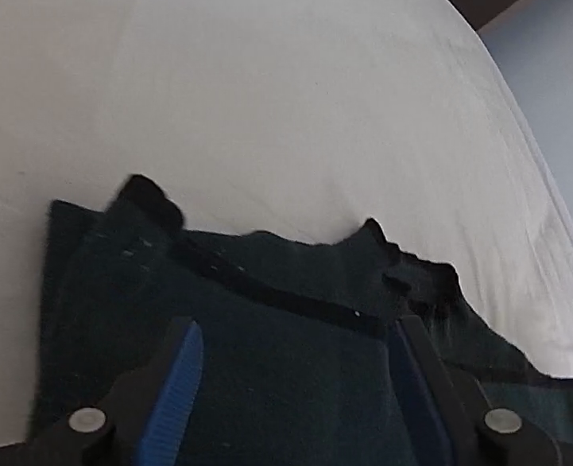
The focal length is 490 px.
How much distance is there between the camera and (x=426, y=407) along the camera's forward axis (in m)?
0.084

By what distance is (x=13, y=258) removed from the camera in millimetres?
148

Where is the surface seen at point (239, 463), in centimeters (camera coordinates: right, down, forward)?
(-1.8, 8.7, 16.8)

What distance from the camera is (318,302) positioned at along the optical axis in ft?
0.775

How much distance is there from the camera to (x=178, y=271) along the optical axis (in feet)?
0.626

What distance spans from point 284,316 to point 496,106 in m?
0.801

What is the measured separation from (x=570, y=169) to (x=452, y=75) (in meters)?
1.182

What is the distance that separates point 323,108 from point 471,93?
1.689ft

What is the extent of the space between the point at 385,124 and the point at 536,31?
6.474 ft

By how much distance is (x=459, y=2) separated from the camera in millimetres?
2152

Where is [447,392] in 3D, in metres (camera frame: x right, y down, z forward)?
(0.030, 0.030, 0.084)

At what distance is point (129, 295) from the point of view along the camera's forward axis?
0.560 feet

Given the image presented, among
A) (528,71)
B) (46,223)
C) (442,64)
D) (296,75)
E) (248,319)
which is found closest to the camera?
(46,223)

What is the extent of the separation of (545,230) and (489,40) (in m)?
1.772

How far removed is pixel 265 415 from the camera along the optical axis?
18.6 cm

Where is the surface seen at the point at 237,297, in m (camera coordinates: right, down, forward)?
(-0.021, 0.027, 0.205)

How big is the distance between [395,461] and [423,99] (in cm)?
43.9

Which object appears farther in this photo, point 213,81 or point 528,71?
point 528,71

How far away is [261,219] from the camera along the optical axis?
245mm

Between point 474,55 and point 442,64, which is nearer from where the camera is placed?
point 442,64

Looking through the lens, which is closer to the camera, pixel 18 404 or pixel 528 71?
pixel 18 404

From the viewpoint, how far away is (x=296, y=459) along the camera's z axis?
0.602 ft

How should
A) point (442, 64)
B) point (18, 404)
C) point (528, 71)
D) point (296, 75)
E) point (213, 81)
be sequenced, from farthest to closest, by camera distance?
1. point (528, 71)
2. point (442, 64)
3. point (296, 75)
4. point (213, 81)
5. point (18, 404)
